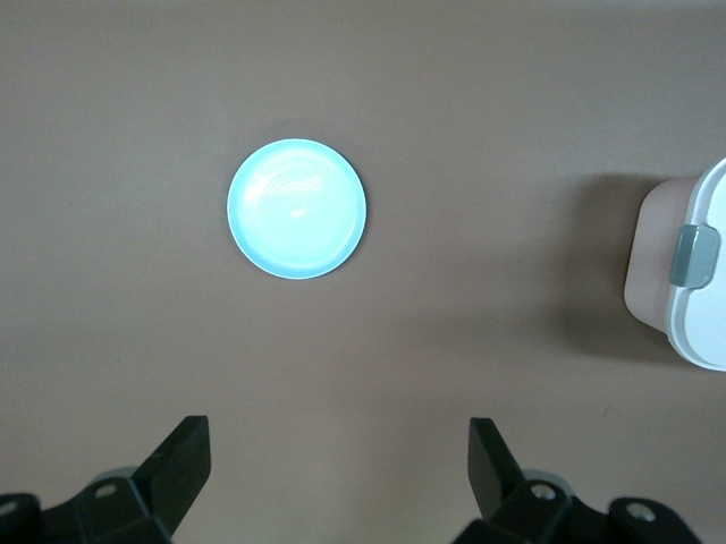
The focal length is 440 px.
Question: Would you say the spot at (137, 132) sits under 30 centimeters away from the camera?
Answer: No

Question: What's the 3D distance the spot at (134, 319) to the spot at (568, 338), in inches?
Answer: 24.5

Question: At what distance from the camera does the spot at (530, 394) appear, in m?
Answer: 0.636

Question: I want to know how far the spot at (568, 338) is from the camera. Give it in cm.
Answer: 62.3

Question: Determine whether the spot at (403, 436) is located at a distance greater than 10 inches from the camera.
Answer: Yes

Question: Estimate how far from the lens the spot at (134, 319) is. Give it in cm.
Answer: 62.9

